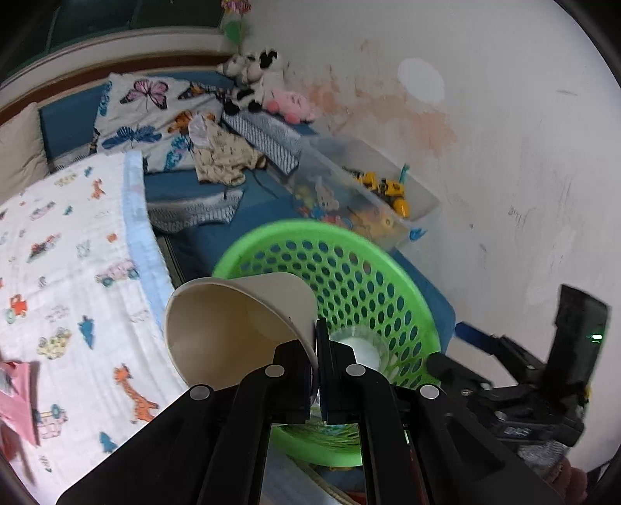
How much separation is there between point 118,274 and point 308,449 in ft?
0.74

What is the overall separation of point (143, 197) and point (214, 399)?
0.955ft

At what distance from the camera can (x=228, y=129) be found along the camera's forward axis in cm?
92.9

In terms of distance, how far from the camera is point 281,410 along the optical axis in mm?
65

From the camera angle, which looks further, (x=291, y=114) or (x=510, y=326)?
(x=291, y=114)

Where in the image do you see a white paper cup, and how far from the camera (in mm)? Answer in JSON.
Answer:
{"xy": [236, 326], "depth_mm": 143}

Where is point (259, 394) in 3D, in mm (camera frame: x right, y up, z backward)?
(-16, -40, -65)

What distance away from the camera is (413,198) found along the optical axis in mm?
721

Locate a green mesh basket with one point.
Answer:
[349,264]

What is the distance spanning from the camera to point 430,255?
0.80 meters

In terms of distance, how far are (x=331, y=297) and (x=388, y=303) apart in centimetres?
9.2

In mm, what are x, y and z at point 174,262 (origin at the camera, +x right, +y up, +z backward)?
(-338, 5, -529)

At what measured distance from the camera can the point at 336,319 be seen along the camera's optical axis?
39.0cm

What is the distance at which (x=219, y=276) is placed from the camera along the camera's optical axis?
193mm

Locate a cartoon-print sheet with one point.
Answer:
(66, 272)

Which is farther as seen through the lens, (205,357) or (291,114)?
(291,114)

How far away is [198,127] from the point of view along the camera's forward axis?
764mm

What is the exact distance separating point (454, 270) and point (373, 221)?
1.301 ft

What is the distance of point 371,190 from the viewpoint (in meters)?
0.58

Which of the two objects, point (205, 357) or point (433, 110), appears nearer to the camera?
point (205, 357)
